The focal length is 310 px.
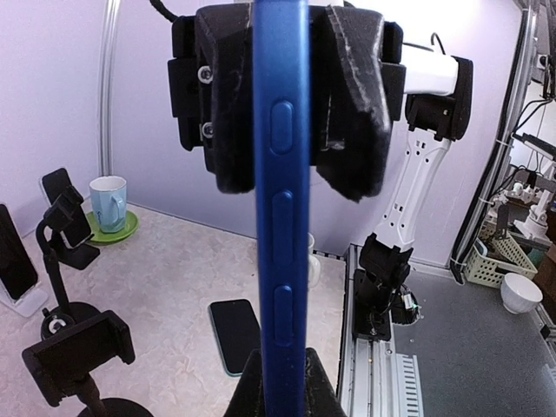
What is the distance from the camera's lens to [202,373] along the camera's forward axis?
0.38 metres

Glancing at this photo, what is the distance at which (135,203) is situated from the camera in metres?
0.86

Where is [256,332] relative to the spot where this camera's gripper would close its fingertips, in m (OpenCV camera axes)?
(-0.036, 0.143, 0.361)

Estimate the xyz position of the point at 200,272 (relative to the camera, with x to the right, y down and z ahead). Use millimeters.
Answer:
(-152, 123, 574)

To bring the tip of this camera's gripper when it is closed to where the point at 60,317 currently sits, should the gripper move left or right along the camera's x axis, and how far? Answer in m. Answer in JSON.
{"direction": "left", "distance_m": 0.156}

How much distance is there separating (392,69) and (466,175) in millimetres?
655

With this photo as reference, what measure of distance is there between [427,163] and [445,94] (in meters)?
0.11

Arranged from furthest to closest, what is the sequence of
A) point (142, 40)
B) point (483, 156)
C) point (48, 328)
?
point (142, 40), point (483, 156), point (48, 328)

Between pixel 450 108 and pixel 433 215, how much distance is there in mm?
383

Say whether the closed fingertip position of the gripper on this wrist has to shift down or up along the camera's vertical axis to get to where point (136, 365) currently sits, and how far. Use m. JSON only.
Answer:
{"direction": "down", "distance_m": 0.168}

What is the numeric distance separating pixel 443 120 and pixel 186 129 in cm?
37.8

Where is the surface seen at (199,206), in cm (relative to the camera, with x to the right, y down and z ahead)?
(-21.5, -0.7, 81.4)

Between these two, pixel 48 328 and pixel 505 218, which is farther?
pixel 505 218

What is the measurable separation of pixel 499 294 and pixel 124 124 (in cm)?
111.2

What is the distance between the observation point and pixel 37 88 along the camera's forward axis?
502mm

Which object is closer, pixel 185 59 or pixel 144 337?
pixel 185 59

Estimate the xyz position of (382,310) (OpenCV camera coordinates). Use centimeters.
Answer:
(19.2, 18.7, 52.4)

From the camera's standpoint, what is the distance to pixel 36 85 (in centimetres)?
49.7

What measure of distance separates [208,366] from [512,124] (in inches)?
30.02

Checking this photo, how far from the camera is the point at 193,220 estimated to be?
2.743 feet

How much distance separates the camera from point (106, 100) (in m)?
0.73

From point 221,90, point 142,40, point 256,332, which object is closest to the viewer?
point 221,90

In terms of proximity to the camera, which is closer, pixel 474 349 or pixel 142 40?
pixel 474 349

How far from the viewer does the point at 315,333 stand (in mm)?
482

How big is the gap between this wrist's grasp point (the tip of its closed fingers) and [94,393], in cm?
22.0

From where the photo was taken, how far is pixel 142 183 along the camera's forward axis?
82.4 centimetres

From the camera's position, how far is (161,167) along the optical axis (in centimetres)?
79.2
